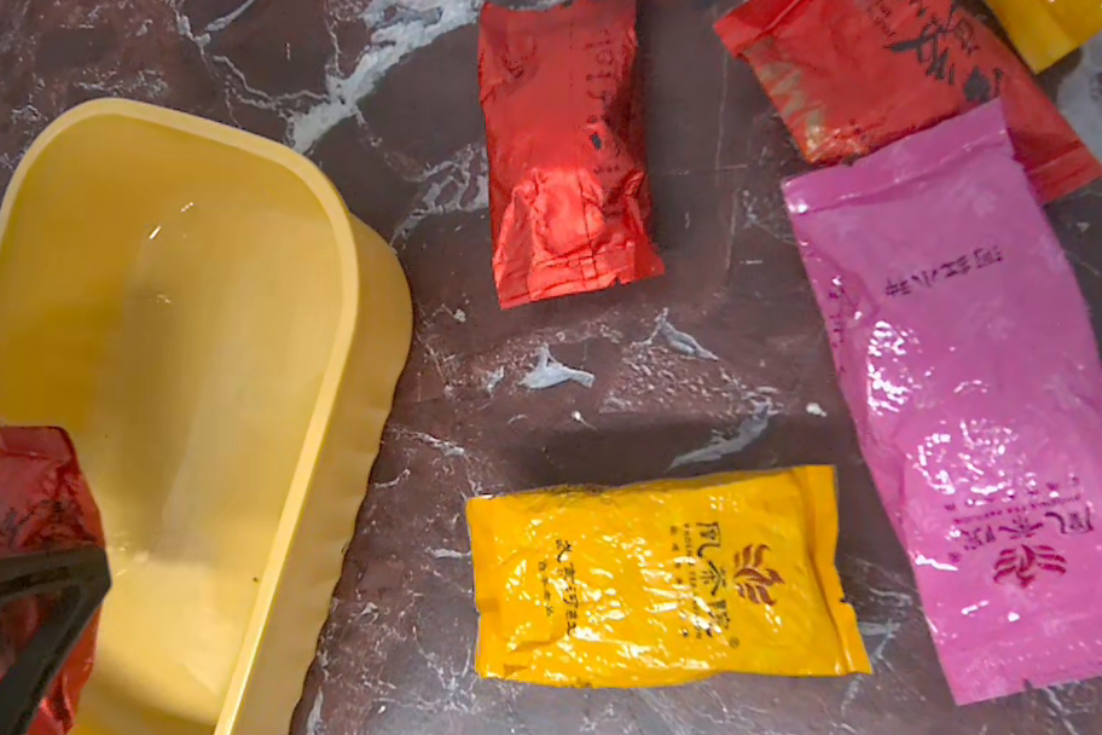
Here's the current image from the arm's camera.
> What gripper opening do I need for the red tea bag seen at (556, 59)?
around 0.050 metres
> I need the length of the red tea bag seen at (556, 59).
around 0.092 metres
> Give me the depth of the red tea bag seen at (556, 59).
around 0.267 metres
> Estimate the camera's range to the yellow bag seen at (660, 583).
around 0.234 metres
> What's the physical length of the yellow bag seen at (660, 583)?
around 0.106 metres
